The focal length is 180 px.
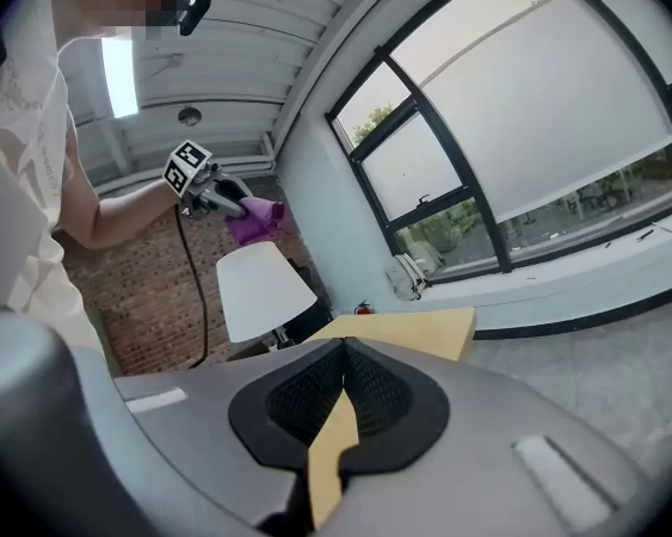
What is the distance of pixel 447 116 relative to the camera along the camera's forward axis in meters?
0.930

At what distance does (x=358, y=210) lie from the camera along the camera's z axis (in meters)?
1.657

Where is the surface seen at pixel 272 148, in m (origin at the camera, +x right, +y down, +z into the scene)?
(-0.880, -1.606, 2.073)

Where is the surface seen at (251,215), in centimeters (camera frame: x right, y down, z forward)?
(-17.3, -10.5, 33.8)

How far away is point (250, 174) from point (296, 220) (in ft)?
3.070

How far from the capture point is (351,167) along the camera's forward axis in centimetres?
172.5

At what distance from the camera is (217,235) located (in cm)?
194.6

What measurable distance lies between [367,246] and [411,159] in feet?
2.882

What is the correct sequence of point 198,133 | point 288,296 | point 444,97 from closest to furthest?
point 288,296, point 444,97, point 198,133

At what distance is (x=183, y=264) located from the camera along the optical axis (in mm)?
1687

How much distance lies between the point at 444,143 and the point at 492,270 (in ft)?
3.386

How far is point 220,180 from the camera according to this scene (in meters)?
0.327

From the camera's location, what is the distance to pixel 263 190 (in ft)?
7.728

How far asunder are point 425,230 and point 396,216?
308 mm

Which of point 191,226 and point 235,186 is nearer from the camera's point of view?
point 235,186

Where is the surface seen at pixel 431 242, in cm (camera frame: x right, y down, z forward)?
(89.2, -22.8, 154.6)

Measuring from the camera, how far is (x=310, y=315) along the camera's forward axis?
191.0 centimetres

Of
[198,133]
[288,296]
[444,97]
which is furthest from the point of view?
[198,133]

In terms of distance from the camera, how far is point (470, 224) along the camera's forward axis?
1196mm

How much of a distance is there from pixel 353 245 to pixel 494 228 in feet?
4.066

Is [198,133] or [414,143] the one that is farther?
[198,133]

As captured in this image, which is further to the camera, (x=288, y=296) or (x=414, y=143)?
(x=414, y=143)

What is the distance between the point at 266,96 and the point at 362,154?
4.245ft
